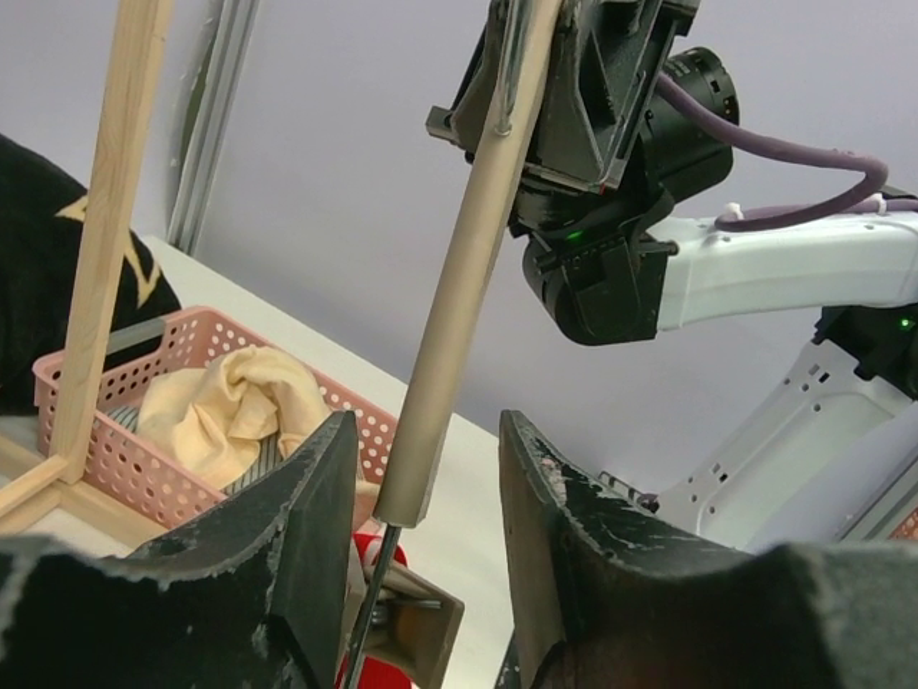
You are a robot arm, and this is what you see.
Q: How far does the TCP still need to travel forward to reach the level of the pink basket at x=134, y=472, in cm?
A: 14.6 centimeters
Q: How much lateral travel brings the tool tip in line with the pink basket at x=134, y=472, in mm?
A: 229 millimeters to the left
